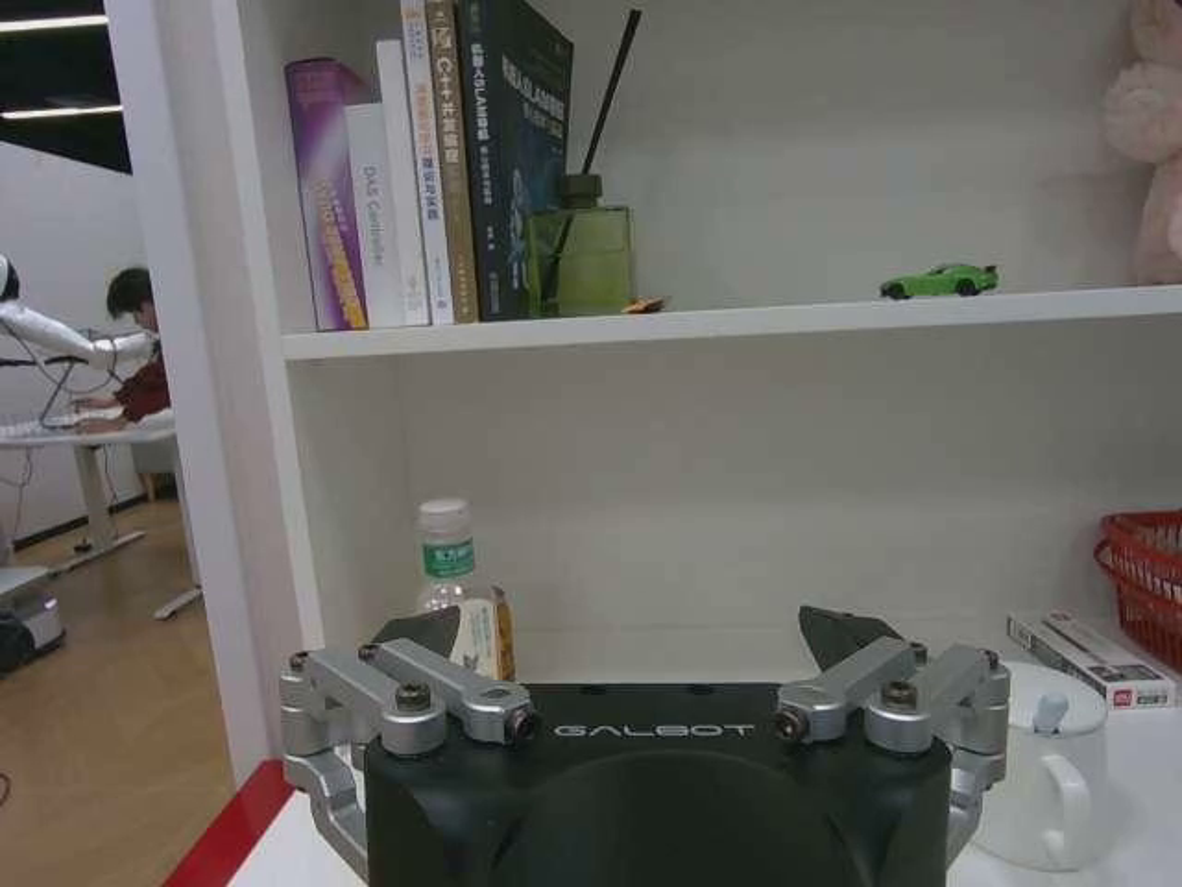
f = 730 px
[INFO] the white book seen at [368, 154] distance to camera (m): 0.555
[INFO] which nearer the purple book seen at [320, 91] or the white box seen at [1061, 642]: purple book
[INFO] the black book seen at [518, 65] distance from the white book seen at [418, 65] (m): 0.089
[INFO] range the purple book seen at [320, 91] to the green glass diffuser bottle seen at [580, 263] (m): 0.238
